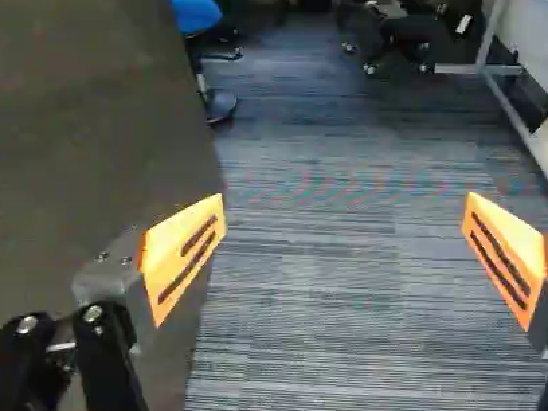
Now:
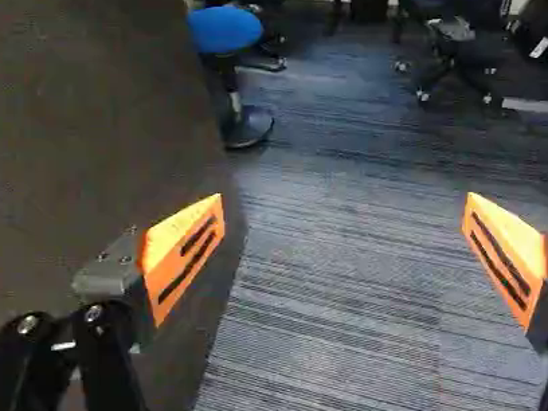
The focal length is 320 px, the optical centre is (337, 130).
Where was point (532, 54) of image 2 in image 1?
[457, 29]
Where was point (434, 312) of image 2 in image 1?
[390, 224]
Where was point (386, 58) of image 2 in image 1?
[334, 41]
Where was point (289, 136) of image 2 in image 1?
[252, 111]
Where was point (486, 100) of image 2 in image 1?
[422, 68]
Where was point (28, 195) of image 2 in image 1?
[88, 101]
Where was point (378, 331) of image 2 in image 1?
[347, 244]
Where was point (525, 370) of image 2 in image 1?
[460, 252]
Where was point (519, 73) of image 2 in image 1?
[445, 43]
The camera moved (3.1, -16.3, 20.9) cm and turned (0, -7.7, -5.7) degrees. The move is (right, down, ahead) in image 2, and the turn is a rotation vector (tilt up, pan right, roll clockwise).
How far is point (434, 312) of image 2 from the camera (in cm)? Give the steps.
In image 1: (390, 224)
Lens distortion: small
Without the rotation = (390, 224) rotated by (0, 7.7, 5.7) degrees = (425, 234)
Parallax in y = 234 - 312 = -78 px
Pixels from centre = 234 - 130 = 104 px
Depth = (focal length · move down - pixels from centre · move ahead) / parallax = (320 · (-16.3) - 104 · 20.9) / (-78) = (-5216 - 2173.6) / (-78) = -7389.6 / (-78) = 94.7 cm
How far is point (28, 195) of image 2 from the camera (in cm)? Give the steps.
In image 1: (88, 101)
Lens distortion: small
Without the rotation = (88, 101) rotated by (0, 7.7, 5.7) degrees = (154, 83)
Parallax in x = 154 - 28 = 126 px
Pixels from centre = 154 - 337 = -183 px
Depth = (focal length · move right - pixels from centre · move ahead) / parallax = (320 · 3.1 - (-183) · 20.9) / 126 = (992 - (-3824.7)) / 126 = 4816.7 / 126 = 38.2 cm
